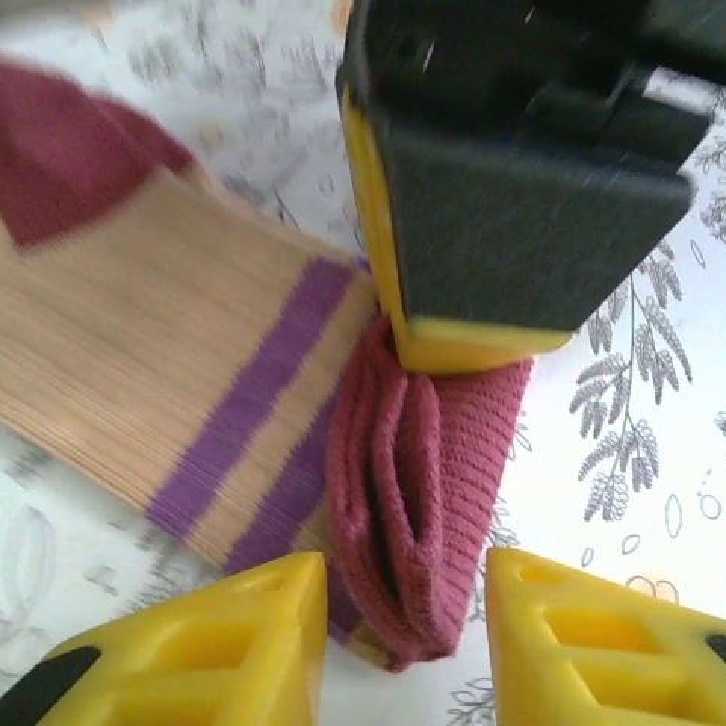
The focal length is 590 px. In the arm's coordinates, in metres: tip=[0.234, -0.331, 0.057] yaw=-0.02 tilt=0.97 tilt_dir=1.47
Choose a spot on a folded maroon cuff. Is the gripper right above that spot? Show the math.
Folded maroon cuff: pixel (424, 499)
Going straight down, the gripper lands at: (394, 590)
Gap right in the image ≈ 0.005 m
Gap up in the image ≈ 0.015 m
Image right, in the arm's axes = (cos(yaw), sin(yaw)) = (cos(-0.02), sin(-0.02)) = (1.000, -0.020)
Image up, in the arm's axes = (-sin(yaw), cos(yaw)) = (0.020, 1.000)
Move = gap right × image right + gap up × image up = 0.005 × (1.000, -0.020) + 0.015 × (0.020, 1.000) = (0.005, 0.015) m
Goal = tip + move = (0.234, -0.331) + (0.005, 0.015) = (0.239, -0.316) m
Distance to move = √(0.005² + 0.015²) = 0.016 m
Lined up (within 0.02 m)? 0.016 < 0.02, so yes
